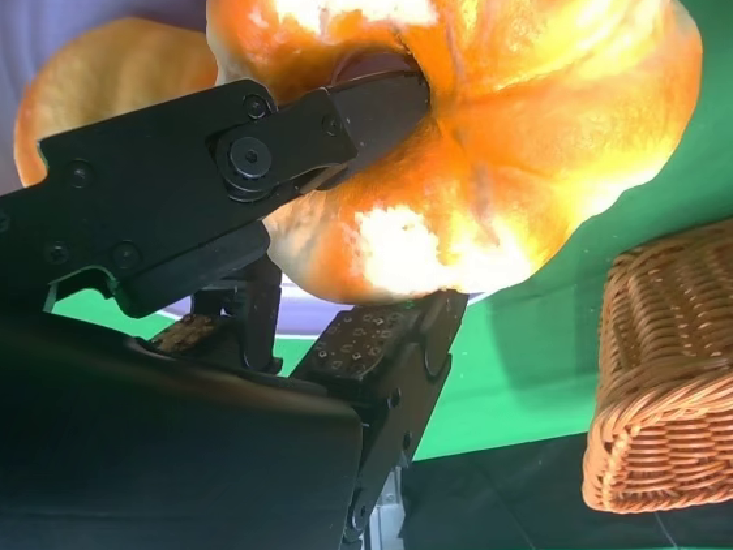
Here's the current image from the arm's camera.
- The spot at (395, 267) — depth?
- 10.5 cm.
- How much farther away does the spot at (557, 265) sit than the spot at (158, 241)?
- 16.1 cm.
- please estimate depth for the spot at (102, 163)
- 6.9 cm.
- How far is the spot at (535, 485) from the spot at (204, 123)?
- 79.4 cm.
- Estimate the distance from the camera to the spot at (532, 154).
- 9.2 cm.
